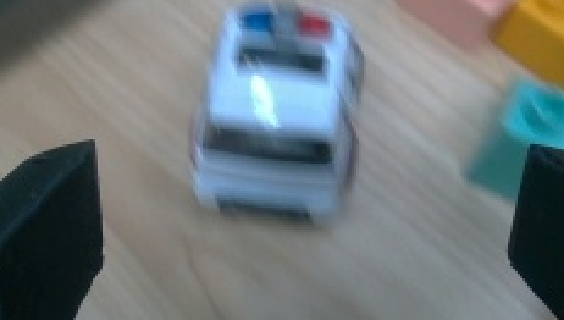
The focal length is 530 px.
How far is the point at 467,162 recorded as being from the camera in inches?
6.12

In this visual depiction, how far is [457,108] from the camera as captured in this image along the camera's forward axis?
0.164m

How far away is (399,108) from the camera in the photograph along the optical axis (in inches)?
6.41

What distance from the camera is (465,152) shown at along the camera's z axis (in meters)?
0.157

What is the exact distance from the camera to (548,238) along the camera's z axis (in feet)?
0.277

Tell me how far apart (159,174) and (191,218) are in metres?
0.016

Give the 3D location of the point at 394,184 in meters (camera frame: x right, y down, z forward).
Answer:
(0.031, 0.007, 0.151)

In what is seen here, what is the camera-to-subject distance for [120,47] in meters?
0.168

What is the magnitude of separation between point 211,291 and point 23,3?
0.380ft

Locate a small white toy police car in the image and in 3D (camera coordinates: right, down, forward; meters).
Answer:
(279, 111), at (-0.001, -0.011, 0.117)

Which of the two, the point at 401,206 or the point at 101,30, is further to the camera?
the point at 101,30

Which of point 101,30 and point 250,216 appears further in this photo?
point 101,30

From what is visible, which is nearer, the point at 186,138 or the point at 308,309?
the point at 308,309

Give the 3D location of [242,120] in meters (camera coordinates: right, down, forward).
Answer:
(-0.009, -0.009, 0.117)

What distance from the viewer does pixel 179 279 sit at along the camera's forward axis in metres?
0.136

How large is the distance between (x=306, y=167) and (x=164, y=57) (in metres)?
0.071

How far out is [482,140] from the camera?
157 millimetres

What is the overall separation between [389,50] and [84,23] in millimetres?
101
